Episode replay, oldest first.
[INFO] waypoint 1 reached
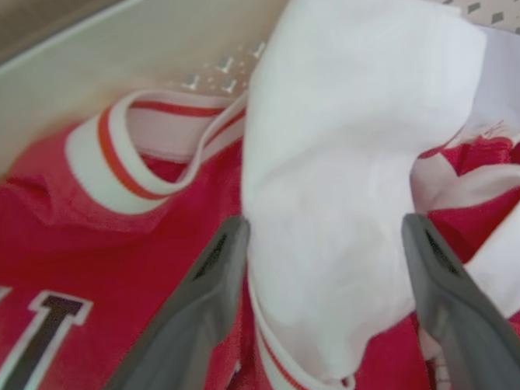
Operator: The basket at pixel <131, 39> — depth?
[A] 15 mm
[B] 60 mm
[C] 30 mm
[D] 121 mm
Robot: D
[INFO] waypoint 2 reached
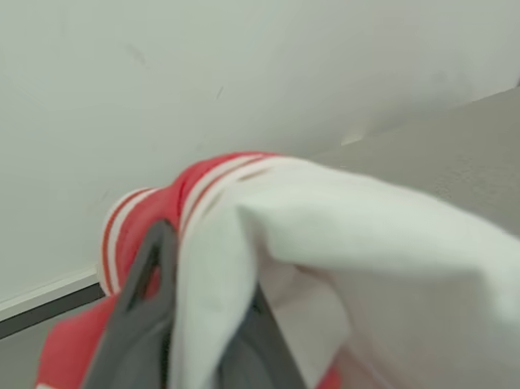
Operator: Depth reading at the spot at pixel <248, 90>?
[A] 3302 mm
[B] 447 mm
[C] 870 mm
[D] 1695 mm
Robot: C
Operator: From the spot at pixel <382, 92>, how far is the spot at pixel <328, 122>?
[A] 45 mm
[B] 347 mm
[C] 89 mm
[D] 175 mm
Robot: D
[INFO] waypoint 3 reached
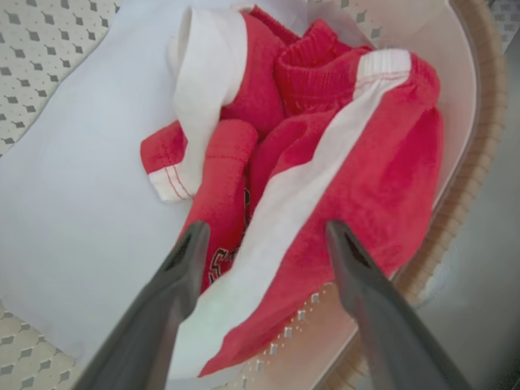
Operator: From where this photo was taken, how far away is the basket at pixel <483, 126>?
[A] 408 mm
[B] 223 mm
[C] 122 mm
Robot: C
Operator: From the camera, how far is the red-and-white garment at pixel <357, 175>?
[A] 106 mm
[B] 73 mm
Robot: A
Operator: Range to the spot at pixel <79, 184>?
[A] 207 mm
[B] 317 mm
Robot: A
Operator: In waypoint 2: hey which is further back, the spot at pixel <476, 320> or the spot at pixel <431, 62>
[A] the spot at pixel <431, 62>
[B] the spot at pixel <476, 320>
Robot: A
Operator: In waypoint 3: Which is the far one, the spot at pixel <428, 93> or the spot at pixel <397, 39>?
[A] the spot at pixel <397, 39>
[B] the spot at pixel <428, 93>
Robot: A
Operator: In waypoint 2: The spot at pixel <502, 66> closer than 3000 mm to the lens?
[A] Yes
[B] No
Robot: A
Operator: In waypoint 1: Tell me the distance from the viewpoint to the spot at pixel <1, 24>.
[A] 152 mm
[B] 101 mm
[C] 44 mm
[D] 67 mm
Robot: B
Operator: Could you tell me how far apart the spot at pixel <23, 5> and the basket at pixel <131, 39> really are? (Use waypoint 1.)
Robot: 28 mm
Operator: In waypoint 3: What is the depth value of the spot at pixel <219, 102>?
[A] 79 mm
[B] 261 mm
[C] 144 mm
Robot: C
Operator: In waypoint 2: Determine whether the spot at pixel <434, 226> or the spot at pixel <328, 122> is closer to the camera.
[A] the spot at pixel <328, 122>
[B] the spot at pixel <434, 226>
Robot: B
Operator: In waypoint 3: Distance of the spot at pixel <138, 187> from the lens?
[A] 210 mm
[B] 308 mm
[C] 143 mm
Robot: A
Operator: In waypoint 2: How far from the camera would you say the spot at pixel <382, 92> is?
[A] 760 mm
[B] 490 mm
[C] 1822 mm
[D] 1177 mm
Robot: D
